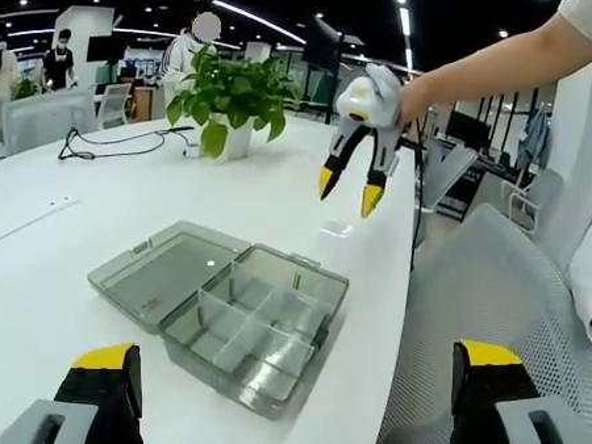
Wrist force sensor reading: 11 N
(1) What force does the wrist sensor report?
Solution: 11 N
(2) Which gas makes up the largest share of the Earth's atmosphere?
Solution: Nitrogen makes up the largest share of the Earth's atmosphere.
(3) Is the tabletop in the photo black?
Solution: No, the tabletop is white.
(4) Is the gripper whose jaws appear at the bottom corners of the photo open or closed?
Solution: It is open.
(5) how far is the box at (242, 314) from the spot at pixel (150, 389) in real life
Solution: approx. 105 millimetres
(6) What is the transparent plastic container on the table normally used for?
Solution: It is normally used for storing and sorting small items.
